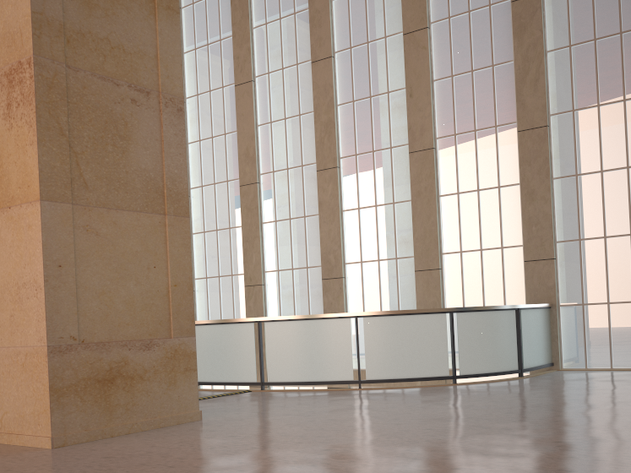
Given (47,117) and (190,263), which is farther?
(190,263)

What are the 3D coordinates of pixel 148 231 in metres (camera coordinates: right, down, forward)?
(-2.74, -0.08, 12.20)

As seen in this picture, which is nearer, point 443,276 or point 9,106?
point 9,106

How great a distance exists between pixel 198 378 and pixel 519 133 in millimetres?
10766

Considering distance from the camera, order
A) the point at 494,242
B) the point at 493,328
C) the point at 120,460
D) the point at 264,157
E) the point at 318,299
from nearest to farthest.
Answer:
1. the point at 120,460
2. the point at 493,328
3. the point at 494,242
4. the point at 318,299
5. the point at 264,157

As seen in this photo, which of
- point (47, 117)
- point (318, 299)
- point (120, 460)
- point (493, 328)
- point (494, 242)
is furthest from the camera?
point (318, 299)

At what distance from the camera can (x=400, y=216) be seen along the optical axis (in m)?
22.8

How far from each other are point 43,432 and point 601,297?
47.4 feet

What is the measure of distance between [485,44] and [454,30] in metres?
1.09

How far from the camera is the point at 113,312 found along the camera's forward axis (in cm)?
1140

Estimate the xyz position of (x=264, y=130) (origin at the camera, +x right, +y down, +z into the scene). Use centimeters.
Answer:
(-174, -359, 2604)

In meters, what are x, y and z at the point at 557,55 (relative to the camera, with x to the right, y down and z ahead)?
(6.33, -4.69, 20.54)

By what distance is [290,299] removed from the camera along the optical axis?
81.9 ft

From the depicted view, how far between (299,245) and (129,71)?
1317cm

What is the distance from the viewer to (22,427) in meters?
10.6

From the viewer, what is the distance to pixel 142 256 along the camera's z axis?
12.0m

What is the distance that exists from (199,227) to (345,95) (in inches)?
289

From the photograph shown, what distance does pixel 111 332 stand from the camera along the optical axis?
11325 millimetres

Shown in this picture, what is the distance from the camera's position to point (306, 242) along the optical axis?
24.7 meters

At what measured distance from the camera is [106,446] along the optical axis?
10.1 m

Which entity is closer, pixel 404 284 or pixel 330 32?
pixel 404 284

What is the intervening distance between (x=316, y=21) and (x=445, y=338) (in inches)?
487

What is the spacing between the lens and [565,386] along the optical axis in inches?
614
